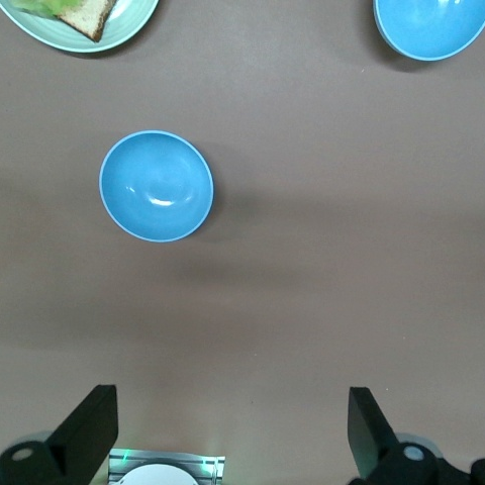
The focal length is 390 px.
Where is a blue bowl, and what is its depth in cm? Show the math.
Pixel: (157, 186)
Endpoints: (99, 186), (212, 186)
Span in the image = 212 - 99 = 113 px
Real span: about 13.3 cm
Depth = focal length * real span / span in the image = 390 * 13.3 / 113 = 45.9 cm
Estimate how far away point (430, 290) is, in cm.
58.7
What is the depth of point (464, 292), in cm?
59.1
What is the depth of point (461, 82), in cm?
49.2
